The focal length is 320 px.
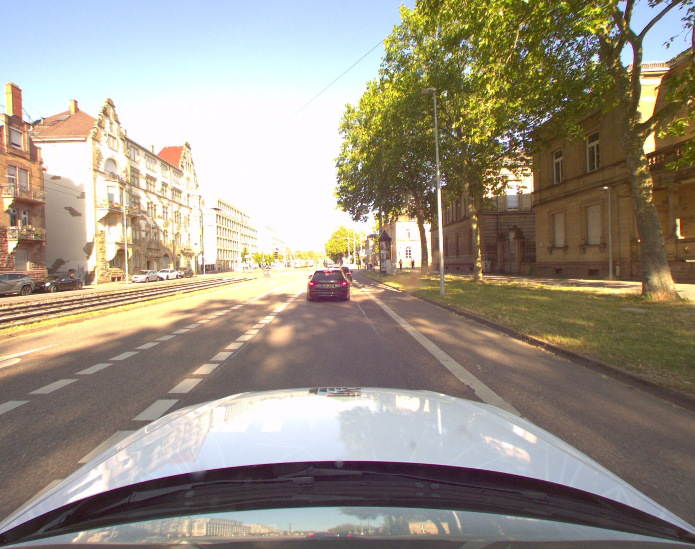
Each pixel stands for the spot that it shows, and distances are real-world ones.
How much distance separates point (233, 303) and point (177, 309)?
2.43 meters

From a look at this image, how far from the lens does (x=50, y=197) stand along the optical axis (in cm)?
3356

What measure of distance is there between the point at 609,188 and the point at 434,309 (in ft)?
40.3

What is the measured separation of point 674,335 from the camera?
5.39 m

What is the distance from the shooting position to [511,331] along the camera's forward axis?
7045 mm

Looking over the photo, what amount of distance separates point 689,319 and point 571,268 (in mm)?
14145

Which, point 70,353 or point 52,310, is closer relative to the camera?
point 70,353

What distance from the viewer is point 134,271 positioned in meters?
41.6

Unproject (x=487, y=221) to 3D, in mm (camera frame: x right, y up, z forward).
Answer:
(12455, 4740, 29659)

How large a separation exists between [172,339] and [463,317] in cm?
740

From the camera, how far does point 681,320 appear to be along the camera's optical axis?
6.80m

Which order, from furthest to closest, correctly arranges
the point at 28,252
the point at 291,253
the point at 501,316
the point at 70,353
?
the point at 291,253 → the point at 28,252 → the point at 501,316 → the point at 70,353

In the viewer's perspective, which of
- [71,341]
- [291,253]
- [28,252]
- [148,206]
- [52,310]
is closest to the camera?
[71,341]

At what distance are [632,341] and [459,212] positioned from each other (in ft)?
107

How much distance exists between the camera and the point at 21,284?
21332mm

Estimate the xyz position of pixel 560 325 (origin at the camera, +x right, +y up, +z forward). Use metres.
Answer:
(4.35, -1.02, 6.92)

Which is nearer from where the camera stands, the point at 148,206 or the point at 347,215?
the point at 347,215

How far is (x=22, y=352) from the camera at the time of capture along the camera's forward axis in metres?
5.62

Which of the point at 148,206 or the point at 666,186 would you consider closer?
the point at 666,186

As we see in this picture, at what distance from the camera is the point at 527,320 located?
7517mm

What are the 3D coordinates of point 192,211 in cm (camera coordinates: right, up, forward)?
(-2952, 1177, 5933)

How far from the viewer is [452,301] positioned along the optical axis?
11.5 metres

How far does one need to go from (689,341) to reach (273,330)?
746 cm
